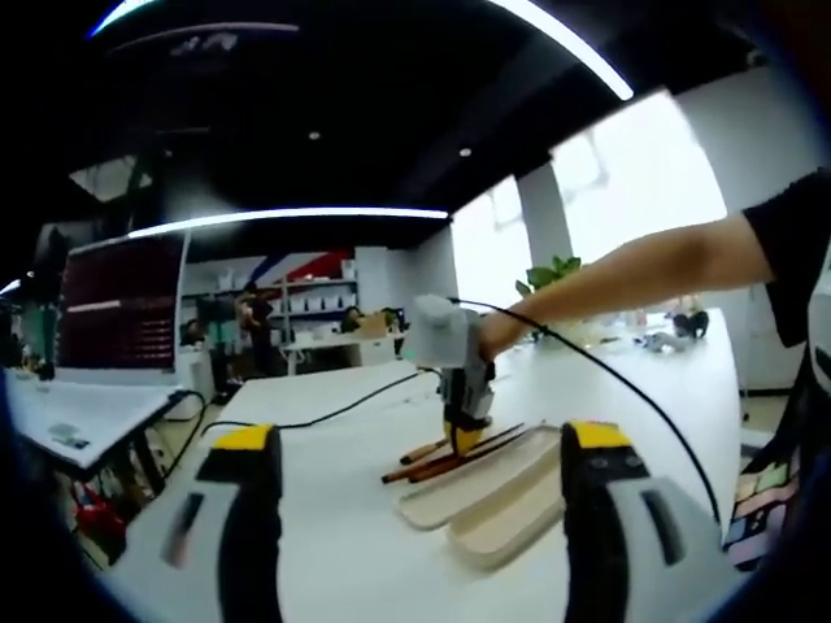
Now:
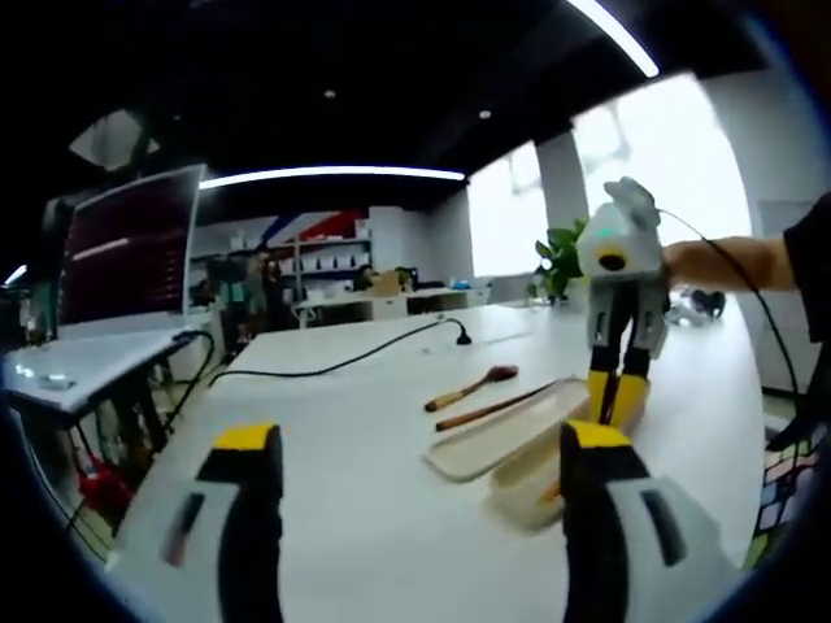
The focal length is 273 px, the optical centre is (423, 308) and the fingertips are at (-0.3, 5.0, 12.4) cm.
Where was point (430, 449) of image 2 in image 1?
[401, 501]
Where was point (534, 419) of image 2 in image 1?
[502, 470]
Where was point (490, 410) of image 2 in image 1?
[461, 462]
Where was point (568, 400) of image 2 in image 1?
[535, 449]
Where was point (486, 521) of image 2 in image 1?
[447, 566]
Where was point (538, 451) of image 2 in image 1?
[502, 498]
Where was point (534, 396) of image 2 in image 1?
[504, 447]
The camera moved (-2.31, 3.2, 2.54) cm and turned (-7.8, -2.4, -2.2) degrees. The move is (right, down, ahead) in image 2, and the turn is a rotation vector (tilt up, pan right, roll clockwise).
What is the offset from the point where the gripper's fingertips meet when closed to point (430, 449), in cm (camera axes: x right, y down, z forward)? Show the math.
Same point in image 1: (401, 501)
Lens distortion: too large to triangulate
Depth ≈ 21.9 cm
Right of the camera ≈ 0.6 cm
Down from the camera ≈ 12.6 cm
Offset = (right, down, depth) - fingertips = (0.6, 12.6, 21.9) - (-0.3, 5.0, 12.4) = (0.9, 7.6, 9.5) cm
Between the fingers? no
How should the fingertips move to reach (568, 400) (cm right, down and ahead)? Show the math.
Same point in image 1: (535, 449)
Lens distortion: too large to triangulate
Depth ≈ 27.8 cm
Right of the camera ≈ 17.2 cm
Down from the camera ≈ 11.0 cm
Offset = (right, down, depth) - fingertips = (17.2, 11.0, 27.8) - (-0.3, 5.0, 12.4) = (17.5, 6.0, 15.4) cm
Between the fingers? no
